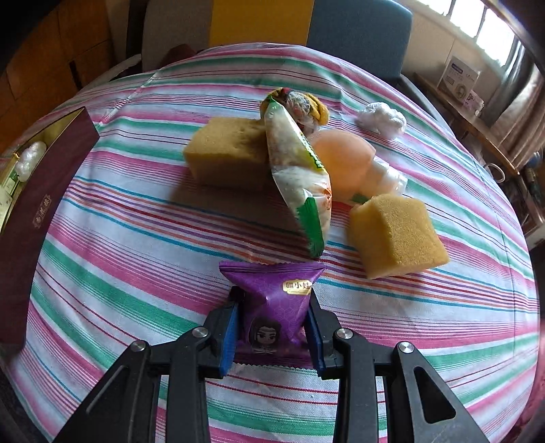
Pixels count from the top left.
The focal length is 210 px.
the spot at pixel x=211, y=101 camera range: 22.3 cm.
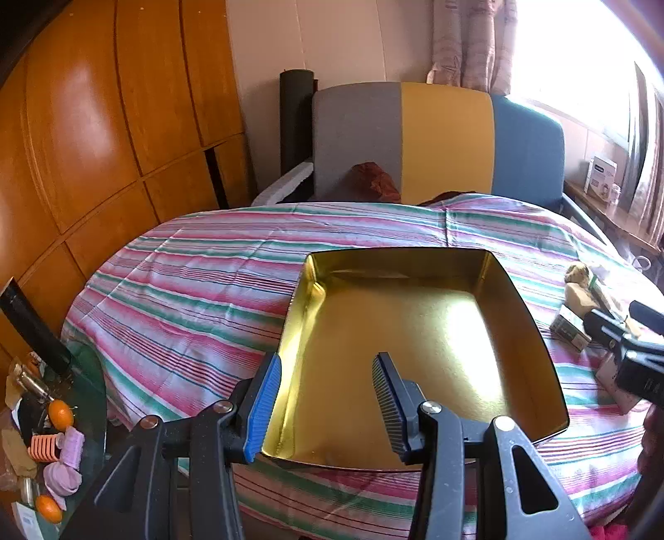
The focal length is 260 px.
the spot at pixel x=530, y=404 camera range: 18.9 cm.
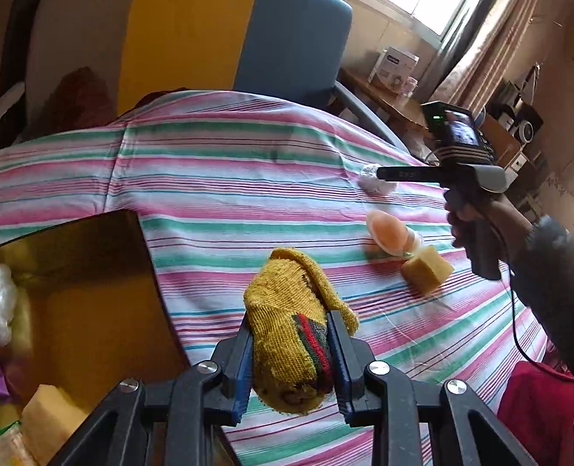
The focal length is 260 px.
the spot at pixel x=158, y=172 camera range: 29.5 cm.
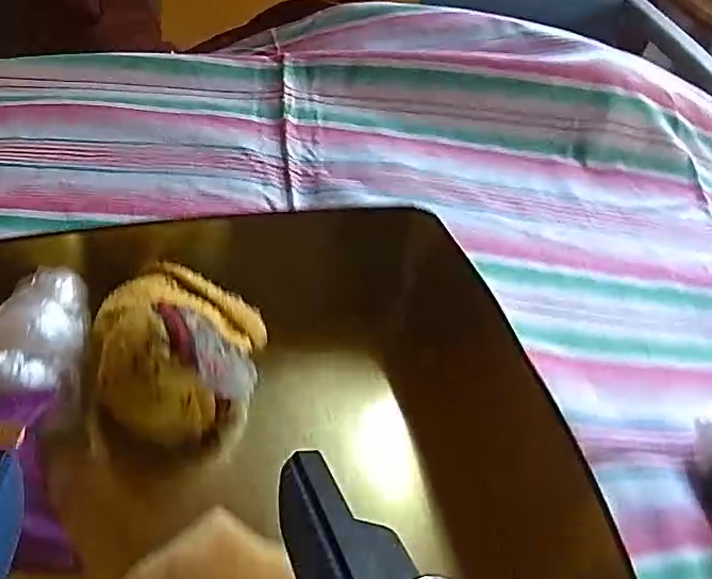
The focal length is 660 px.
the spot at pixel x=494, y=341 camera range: 25.3 cm.
